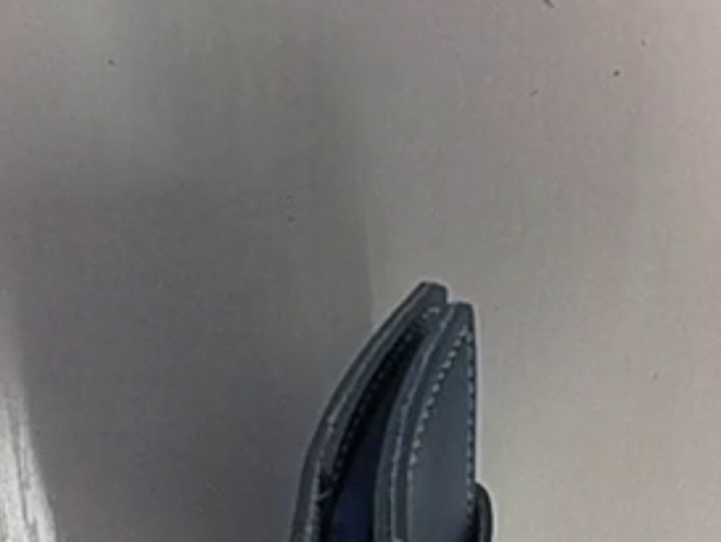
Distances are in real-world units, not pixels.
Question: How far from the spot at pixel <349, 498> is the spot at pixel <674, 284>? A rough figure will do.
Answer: I'd say 14 cm.

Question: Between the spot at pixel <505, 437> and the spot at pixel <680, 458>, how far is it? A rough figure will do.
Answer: It comes to 7 cm.

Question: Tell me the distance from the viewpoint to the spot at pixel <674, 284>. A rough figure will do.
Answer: It's 21 cm away.

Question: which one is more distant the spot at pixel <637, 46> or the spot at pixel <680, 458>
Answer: the spot at pixel <680, 458>

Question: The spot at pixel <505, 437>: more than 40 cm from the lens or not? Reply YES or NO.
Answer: NO.

